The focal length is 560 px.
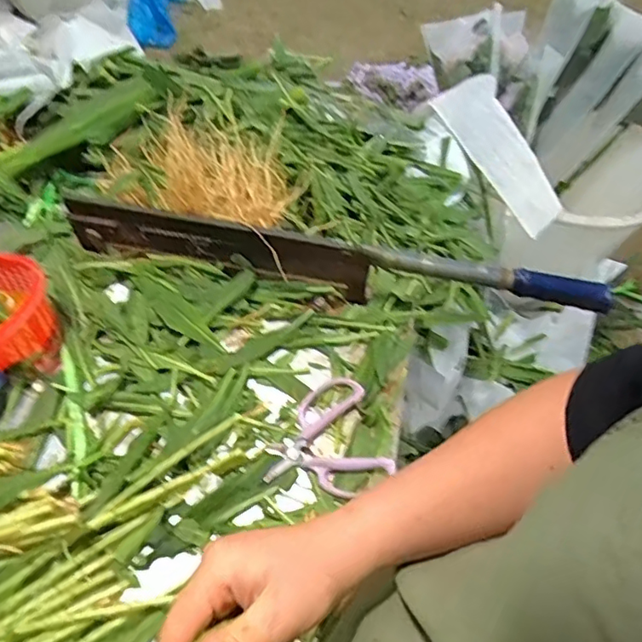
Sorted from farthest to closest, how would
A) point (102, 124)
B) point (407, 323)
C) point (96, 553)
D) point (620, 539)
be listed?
point (102, 124)
point (407, 323)
point (96, 553)
point (620, 539)

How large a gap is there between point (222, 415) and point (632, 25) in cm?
145.0

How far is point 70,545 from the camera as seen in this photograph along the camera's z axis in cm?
55.0

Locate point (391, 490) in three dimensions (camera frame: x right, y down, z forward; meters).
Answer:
(0.045, 0.108, 0.357)

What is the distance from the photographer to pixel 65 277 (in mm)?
735

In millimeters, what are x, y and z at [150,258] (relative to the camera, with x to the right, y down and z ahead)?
(-223, -82, 733)

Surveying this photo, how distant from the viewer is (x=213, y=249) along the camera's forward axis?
2.350 feet

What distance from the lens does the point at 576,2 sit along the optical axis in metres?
1.428

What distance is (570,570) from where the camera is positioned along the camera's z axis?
0.199 metres

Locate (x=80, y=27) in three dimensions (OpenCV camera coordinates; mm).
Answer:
(-510, -621, 1188)

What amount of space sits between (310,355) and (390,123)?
2.330 ft

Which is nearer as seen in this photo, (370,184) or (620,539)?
(620,539)

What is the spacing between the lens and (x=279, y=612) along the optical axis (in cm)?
29.1

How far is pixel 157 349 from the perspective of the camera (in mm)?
682

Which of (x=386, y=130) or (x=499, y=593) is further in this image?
(x=386, y=130)

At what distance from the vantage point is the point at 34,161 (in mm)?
1027

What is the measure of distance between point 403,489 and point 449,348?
75.3cm

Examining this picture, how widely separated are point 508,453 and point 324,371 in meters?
0.335

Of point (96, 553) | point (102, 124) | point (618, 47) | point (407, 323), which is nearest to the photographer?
point (96, 553)

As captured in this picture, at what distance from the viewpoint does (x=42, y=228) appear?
771 mm

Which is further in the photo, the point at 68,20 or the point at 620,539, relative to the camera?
the point at 68,20

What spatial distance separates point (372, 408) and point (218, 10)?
2165 mm

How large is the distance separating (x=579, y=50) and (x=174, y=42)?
1494mm
